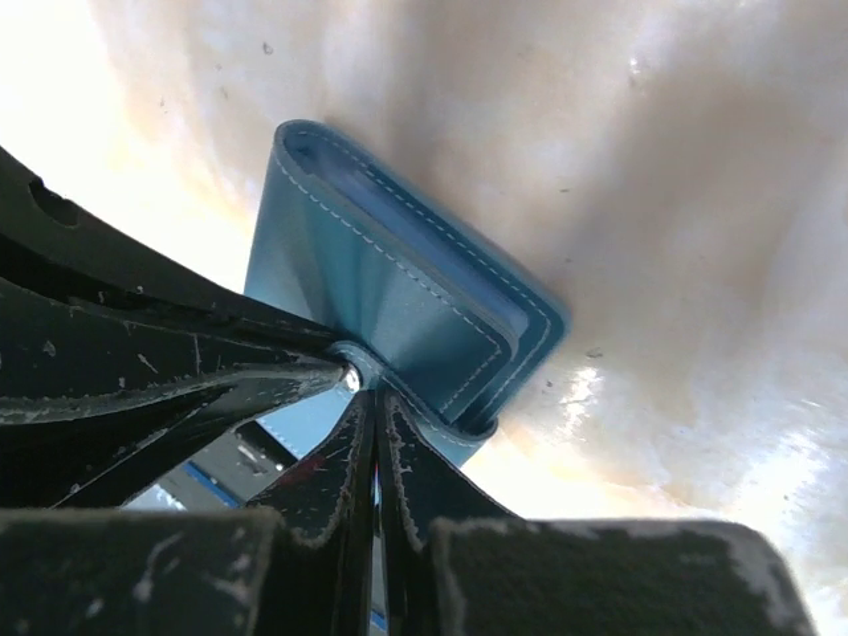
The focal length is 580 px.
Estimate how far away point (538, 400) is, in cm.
14.1
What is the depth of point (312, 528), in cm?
6.7
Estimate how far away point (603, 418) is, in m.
0.132
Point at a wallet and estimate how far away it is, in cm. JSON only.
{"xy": [371, 264], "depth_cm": 13.0}
